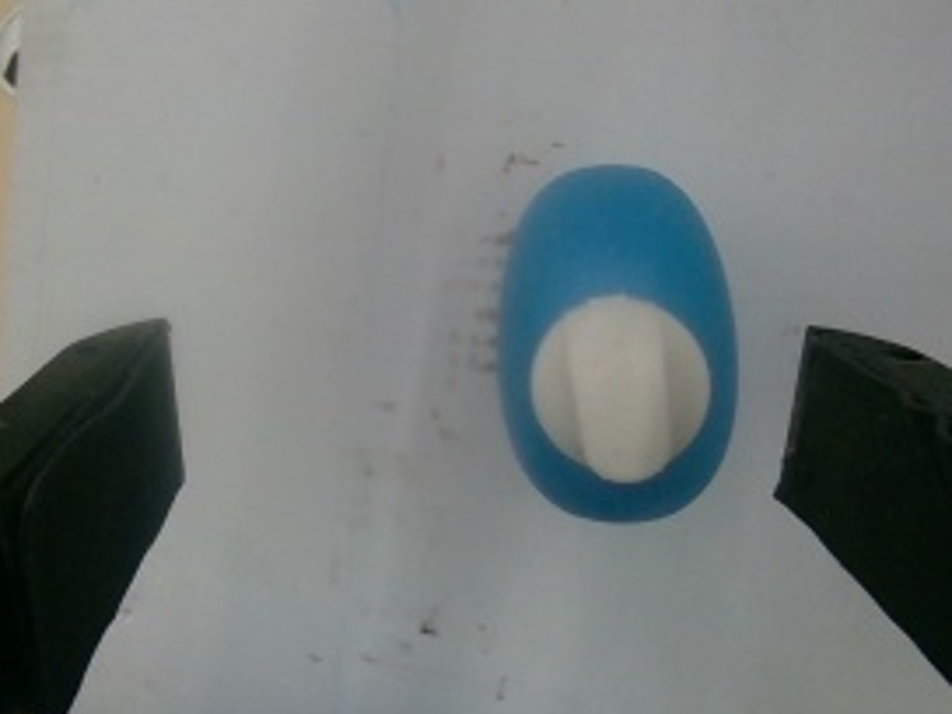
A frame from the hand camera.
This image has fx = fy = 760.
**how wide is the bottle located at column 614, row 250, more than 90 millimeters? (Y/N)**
N

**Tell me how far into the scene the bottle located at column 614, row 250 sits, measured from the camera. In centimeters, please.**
~16.1 centimeters

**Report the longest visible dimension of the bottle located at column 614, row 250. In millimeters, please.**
~83 millimeters

